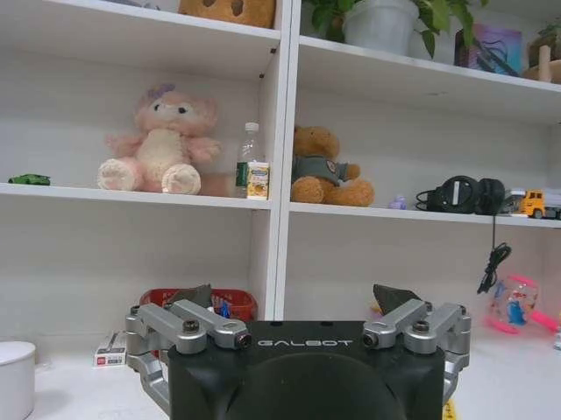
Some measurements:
Which object, the white cap at (250, 126) or the tiny green toy car, has more distance to the camera? -> the white cap
Okay, and how long is the small can at (258, 170)? -> about 7.7 cm
From where this photo was taken, how far away is the toy truck at (540, 203)? -> about 96.7 cm
How wide must the gripper open to fit around the small can at (258, 170)? -> about 4.4 cm
